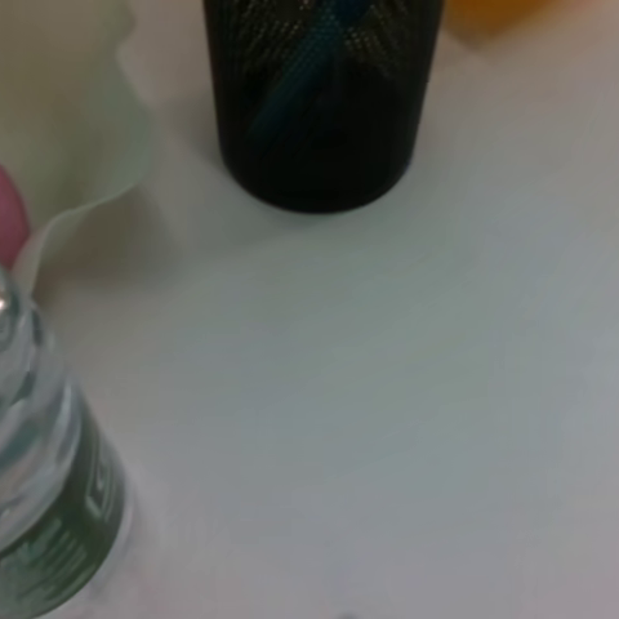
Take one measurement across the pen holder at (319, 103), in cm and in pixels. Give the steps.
Real size ~ 7.6 cm
Opposite edges: (214, 107), (422, 107)
Size in pixels = 422 - 214 = 208 px
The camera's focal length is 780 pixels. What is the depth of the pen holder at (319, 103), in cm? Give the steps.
Depth = focal length * real size / size in pixels = 780 * 7.6 / 208 = 28.5 cm
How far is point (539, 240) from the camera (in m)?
0.301
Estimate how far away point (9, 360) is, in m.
0.150
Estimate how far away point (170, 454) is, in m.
0.255
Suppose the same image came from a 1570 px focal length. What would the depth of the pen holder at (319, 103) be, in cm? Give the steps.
Depth = focal length * real size / size in pixels = 1570 * 7.6 / 208 = 57.4 cm
